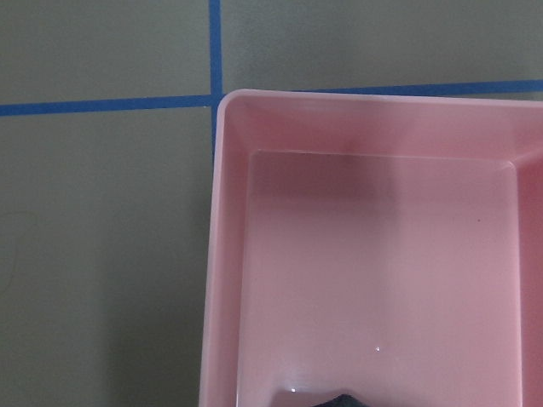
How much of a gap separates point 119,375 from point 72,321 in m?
0.059

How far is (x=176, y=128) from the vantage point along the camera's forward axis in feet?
1.105

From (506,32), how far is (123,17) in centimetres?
33.7

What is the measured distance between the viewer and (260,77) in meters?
0.340

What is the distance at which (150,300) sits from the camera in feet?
1.057

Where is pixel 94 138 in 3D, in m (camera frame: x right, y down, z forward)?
(-0.152, -0.056, 0.337)

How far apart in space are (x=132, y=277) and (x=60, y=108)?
0.160m

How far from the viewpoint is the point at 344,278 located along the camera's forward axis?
1.045 ft

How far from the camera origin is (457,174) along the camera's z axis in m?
0.327

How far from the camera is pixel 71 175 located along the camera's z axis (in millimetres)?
335

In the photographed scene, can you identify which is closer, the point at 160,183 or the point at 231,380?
the point at 231,380

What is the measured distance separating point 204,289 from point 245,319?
0.041 metres

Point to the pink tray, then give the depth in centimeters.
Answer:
(222,254), 24.2 centimeters

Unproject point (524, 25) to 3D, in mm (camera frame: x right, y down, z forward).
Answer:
(221, -156, 341)

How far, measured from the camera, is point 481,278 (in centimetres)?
31.7

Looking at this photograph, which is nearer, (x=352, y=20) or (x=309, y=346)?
(x=309, y=346)

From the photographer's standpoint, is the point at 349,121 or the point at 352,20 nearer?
the point at 349,121

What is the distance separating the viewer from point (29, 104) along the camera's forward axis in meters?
0.342
